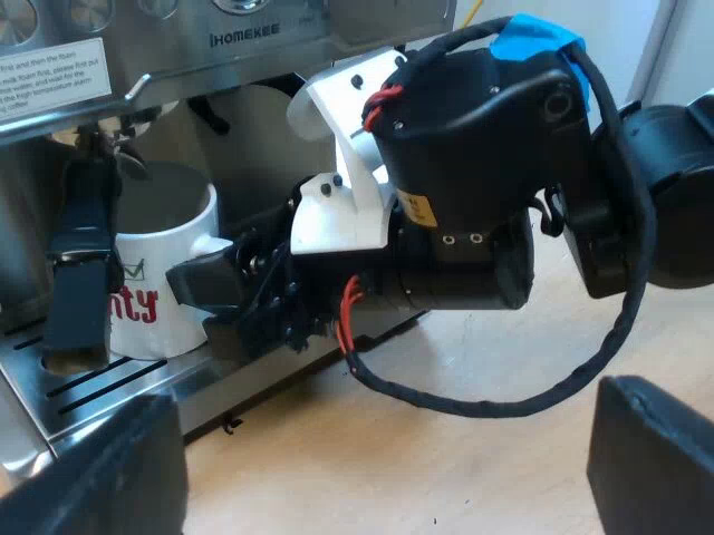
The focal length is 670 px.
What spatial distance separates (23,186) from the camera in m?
0.387

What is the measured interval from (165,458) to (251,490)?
32.5cm

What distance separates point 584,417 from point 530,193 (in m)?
0.287

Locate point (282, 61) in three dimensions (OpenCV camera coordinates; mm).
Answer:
(-42, -113, 343)

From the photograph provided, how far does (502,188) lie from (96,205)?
0.172 m

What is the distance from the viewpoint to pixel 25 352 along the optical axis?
1.343 feet

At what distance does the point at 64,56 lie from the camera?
0.879ft

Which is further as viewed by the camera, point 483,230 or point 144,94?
point 144,94

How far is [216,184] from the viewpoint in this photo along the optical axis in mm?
492

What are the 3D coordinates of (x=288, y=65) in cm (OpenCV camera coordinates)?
(-4.0, -11.2, 34.7)

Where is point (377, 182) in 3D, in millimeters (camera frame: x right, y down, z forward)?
(5, -44, 287)

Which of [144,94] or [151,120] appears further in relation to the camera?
[151,120]

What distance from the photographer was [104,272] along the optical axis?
0.870 ft

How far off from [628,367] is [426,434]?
0.598 feet

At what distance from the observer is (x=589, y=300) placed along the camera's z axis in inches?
23.32

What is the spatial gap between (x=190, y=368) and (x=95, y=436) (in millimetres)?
324

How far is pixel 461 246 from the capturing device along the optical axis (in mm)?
275

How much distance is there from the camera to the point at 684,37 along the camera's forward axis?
1178 millimetres

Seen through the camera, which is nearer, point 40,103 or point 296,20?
point 40,103

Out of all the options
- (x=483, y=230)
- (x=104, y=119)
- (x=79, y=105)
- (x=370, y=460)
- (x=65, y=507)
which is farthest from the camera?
(x=370, y=460)

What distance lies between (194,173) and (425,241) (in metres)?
0.183

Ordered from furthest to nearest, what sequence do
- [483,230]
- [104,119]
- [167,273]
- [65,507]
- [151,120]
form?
[167,273], [151,120], [104,119], [483,230], [65,507]

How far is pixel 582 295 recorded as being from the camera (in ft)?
1.958
